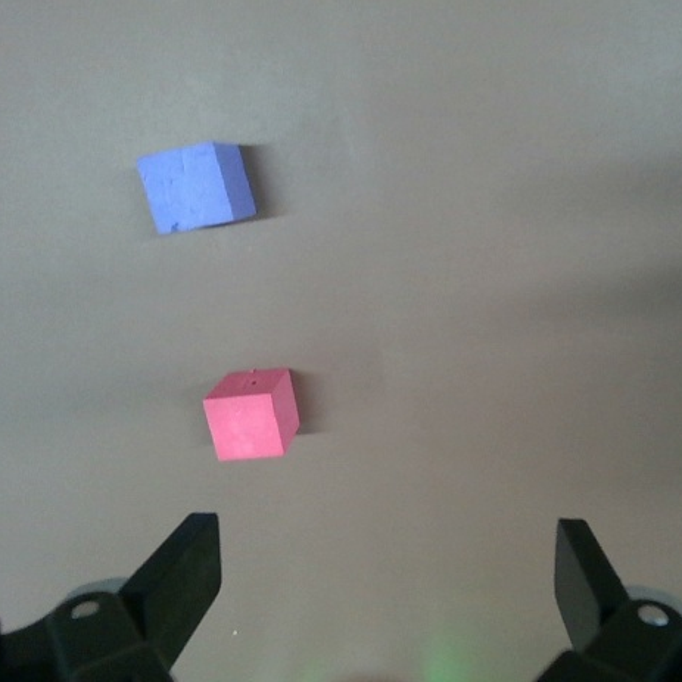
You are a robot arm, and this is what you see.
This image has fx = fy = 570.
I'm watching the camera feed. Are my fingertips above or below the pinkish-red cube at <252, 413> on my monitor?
below
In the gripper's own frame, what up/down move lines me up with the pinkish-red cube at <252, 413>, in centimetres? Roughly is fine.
down by 3 centimetres
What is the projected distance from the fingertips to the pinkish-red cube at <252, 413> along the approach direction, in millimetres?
319 millimetres
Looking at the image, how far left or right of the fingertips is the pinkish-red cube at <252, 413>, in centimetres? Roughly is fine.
left by 14 centimetres
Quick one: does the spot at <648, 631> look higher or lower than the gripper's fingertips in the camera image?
lower
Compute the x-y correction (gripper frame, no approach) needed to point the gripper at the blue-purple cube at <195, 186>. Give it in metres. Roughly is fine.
left by 0.16 metres / up by 0.15 metres
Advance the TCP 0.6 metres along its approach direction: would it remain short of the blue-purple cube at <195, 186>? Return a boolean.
false
